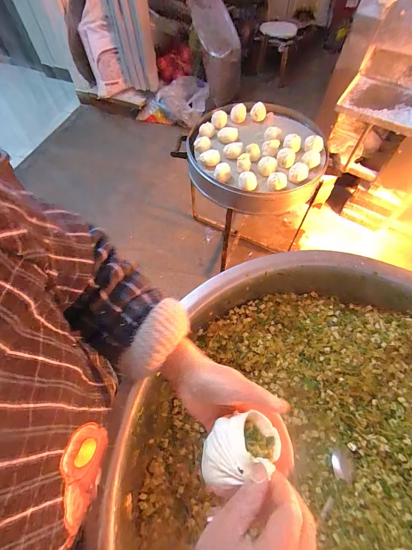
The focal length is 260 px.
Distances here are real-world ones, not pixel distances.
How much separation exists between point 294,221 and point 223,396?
1.62m

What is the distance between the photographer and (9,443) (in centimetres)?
13.7

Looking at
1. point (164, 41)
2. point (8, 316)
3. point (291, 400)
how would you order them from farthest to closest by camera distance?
point (164, 41) → point (291, 400) → point (8, 316)

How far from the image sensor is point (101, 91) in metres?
2.01

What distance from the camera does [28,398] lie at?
156 millimetres

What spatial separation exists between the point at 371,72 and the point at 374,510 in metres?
1.58

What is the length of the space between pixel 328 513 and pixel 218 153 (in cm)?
104.3

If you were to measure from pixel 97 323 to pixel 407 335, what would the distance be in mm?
564

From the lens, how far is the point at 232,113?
44.26 inches

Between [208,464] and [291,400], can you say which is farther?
[291,400]

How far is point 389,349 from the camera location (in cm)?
50.6

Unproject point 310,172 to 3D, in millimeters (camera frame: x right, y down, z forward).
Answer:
(398, -390, 991)

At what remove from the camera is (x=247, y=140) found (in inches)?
44.17

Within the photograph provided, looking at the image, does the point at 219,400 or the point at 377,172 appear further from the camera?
the point at 377,172

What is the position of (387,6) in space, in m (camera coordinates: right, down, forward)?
(0.684, -1.011, 0.985)

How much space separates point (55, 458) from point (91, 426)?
0.139 ft

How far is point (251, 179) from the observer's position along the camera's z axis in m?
0.94

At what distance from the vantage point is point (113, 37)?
1645 mm

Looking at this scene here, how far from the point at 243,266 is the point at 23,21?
2506 millimetres

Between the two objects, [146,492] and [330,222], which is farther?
[330,222]

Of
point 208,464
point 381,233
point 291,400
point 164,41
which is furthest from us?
point 164,41

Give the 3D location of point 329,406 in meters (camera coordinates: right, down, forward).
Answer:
(0.243, 0.259, 0.514)

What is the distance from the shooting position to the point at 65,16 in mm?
1653
